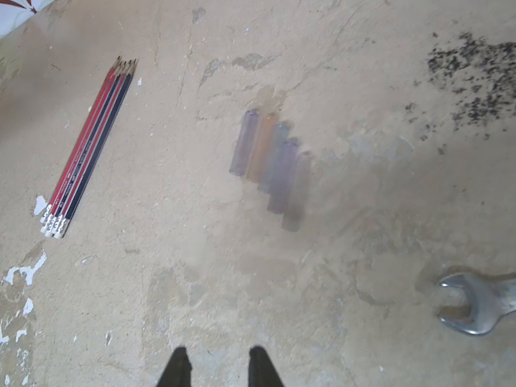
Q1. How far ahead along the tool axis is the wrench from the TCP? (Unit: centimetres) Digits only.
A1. 4.7

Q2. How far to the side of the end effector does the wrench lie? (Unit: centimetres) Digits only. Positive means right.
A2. +13.0

